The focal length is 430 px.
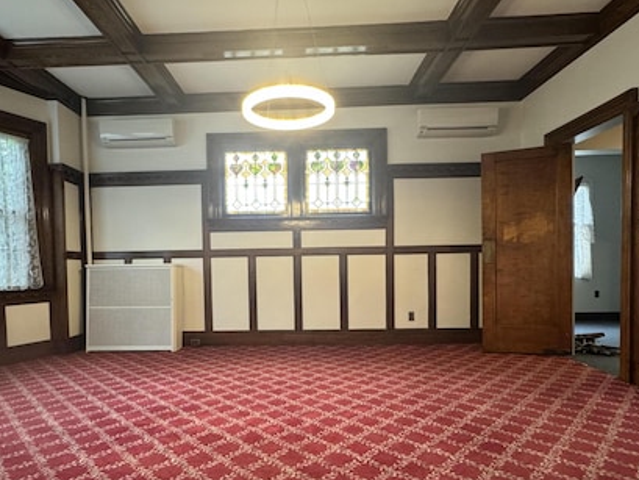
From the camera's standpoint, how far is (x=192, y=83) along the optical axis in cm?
515

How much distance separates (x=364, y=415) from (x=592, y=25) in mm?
3887

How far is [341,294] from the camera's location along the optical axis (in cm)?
547

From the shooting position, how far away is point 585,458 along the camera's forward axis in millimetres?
2204

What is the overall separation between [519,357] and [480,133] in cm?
273

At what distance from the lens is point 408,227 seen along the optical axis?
18.3ft

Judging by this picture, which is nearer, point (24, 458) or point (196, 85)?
point (24, 458)

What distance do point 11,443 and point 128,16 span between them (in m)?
3.41

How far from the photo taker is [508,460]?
2156mm

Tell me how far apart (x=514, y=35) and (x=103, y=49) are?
12.3 feet

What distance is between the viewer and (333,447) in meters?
2.26

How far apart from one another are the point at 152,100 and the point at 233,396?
4.02 metres

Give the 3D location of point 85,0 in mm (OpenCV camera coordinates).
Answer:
(-1790, -1792, 3325)

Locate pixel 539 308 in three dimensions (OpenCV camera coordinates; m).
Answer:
(2.39, 0.78, 4.84)

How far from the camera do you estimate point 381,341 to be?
541 centimetres

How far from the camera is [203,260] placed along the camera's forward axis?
5.47 meters

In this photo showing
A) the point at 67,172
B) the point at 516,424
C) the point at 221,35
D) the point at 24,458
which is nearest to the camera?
the point at 24,458

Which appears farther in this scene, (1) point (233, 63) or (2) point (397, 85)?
(2) point (397, 85)

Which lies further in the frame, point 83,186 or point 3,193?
point 83,186

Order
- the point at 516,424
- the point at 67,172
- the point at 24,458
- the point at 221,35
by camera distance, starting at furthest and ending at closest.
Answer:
the point at 67,172 → the point at 221,35 → the point at 516,424 → the point at 24,458

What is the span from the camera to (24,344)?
4.41m

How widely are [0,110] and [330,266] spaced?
13.3ft

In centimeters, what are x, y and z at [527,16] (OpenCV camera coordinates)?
(180, -192, 413)
